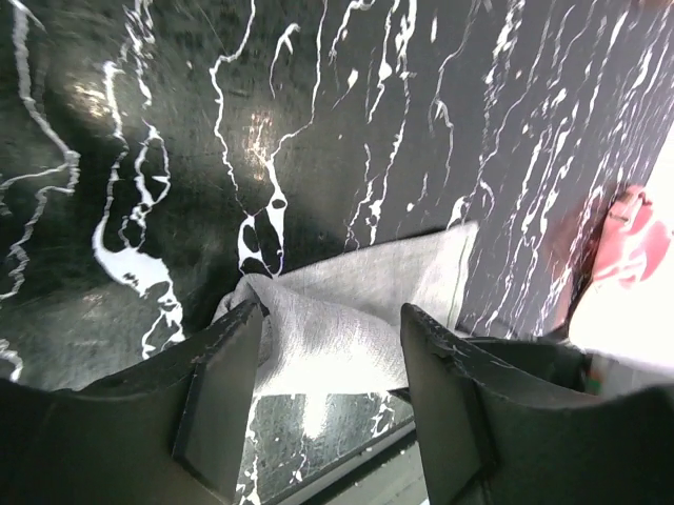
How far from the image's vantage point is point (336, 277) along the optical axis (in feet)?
0.740

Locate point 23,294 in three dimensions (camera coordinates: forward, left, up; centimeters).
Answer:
(12.8, 10.0, -1.2)

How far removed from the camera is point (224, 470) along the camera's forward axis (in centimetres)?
10.1

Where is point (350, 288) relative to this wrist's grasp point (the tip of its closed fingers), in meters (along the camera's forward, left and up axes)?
(0.085, -0.009, 0.001)

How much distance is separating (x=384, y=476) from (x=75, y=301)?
1.068 feet

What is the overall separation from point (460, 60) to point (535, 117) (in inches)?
4.77

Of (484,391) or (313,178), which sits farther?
(313,178)

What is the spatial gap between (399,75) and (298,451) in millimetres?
235

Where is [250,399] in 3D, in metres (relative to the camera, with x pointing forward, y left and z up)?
(0.129, 0.028, -0.045)

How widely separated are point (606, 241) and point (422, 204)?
450 millimetres

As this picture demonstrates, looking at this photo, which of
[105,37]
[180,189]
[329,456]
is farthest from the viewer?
[329,456]

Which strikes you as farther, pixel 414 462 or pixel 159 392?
pixel 414 462

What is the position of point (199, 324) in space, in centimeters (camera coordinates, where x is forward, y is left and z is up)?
(17.8, 6.0, -3.0)

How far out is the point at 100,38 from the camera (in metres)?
0.117

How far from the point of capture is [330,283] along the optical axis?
223 mm

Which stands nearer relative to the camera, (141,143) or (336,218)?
(141,143)

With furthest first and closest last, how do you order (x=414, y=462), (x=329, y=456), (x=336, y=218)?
(x=414, y=462)
(x=329, y=456)
(x=336, y=218)

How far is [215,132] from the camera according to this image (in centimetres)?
15.1

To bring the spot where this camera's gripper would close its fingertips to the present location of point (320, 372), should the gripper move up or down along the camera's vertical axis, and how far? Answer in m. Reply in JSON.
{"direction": "down", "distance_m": 0.035}

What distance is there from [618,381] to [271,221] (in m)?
0.163

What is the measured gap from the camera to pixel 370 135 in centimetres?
20.4

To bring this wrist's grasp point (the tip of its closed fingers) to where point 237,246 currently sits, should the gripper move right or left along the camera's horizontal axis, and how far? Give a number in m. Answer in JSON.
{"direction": "left", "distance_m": 0.041}

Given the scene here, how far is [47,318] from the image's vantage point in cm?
13.6

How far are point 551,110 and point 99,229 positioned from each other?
0.338 meters

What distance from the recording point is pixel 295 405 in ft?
0.807

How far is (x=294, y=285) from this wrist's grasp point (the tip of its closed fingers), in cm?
6.1

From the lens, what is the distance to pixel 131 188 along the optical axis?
0.139 meters
